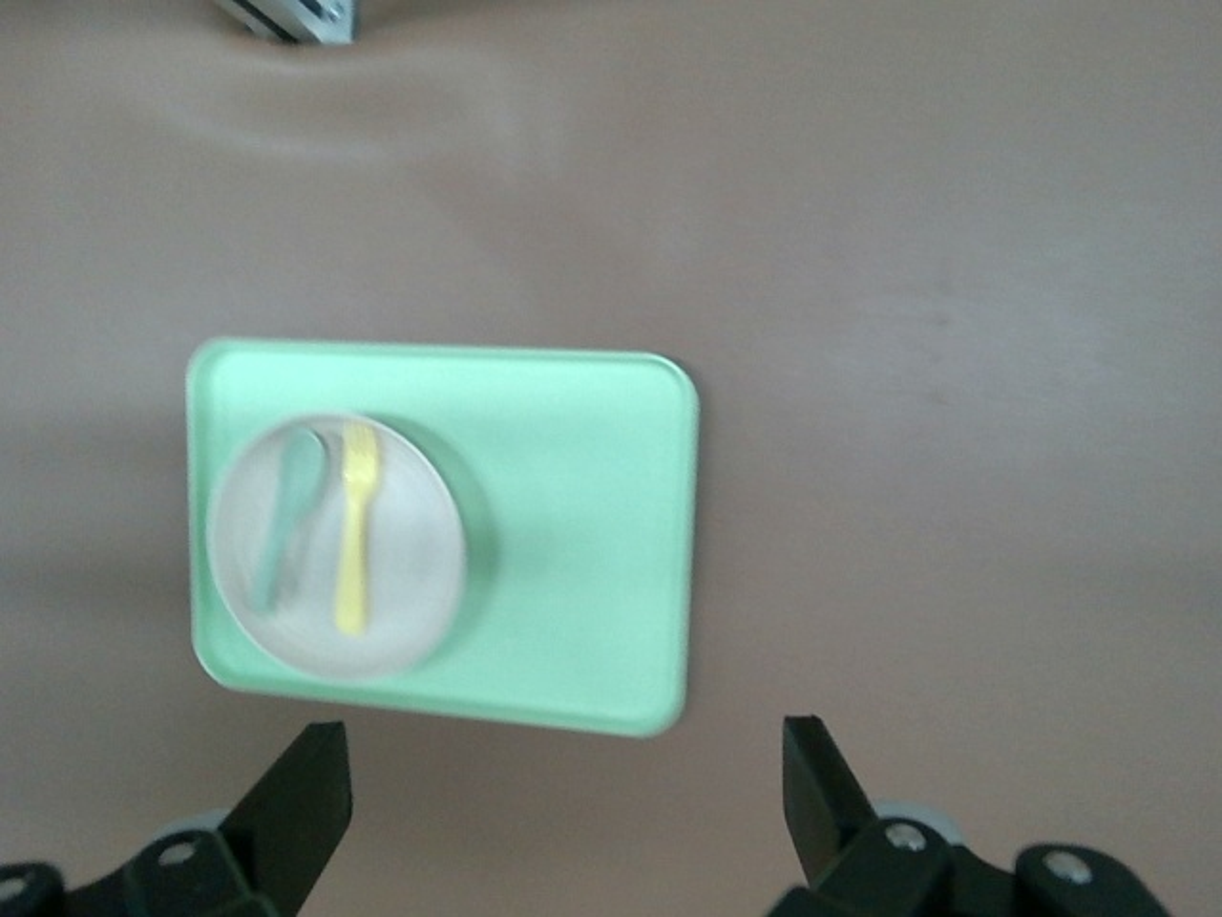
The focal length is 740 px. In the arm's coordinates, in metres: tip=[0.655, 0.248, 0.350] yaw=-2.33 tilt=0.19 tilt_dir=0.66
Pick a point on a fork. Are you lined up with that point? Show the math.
Fork: pixel (363, 463)
Spot straight below the gripper: (693, 503)
Gap right in the image ≈ -0.238 m
Gap up in the image ≈ 0.027 m
Image right, in the arm's axes = (cos(yaw), sin(yaw)) = (cos(-2.33), sin(-2.33)) = (-0.688, -0.725)
Image up, in the arm's axes = (-sin(yaw), cos(yaw)) = (0.725, -0.688)
Move = gap right · image right + gap up · image up = -0.238 · (-0.688, -0.725) + 0.027 · (0.725, -0.688) = (0.183, 0.154) m
Goal = tip + move = (0.655, 0.248) + (0.183, 0.154) = (0.838, 0.402) m
Length of the move = √(0.183² + 0.154²) = 0.239 m
Lined up (within 0.02 m)? 0.239 ≥ 0.02, so no
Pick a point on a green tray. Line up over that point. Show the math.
Green tray: pixel (562, 449)
Spot straight below the gripper: (693, 503)
Gap right in the image ≈ -0.090 m
Gap up in the image ≈ 0.037 m
Image right, in the arm's axes = (cos(yaw), sin(yaw)) = (cos(-2.33), sin(-2.33)) = (-0.688, -0.725)
Image up, in the arm's axes = (-sin(yaw), cos(yaw)) = (0.725, -0.688)
Move = gap right · image right + gap up · image up = -0.090 · (-0.688, -0.725) + 0.037 · (0.725, -0.688) = (0.089, 0.040) m
Goal = tip + move = (0.655, 0.248) + (0.089, 0.040) = (0.744, 0.288) m
Length of the move = √(0.089² + 0.040²) = 0.098 m
Lined up before moving (within 0.02 m)? 0.098 ≥ 0.02, so no
